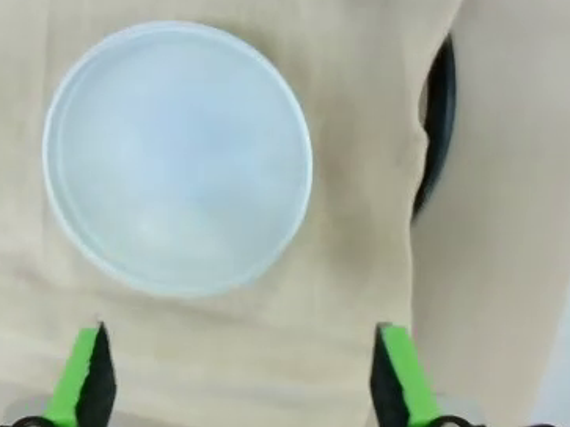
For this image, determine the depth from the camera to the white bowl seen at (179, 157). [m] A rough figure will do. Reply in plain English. Relative to the camera, the white bowl seen at (179, 157) sits at a depth of 0.26 m.
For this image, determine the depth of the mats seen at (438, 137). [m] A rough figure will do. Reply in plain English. Relative to the camera, the mats seen at (438, 137) sits at a depth of 0.23 m.
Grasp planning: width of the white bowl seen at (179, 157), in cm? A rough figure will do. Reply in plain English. Edge to edge, the white bowl seen at (179, 157) spans 12 cm.
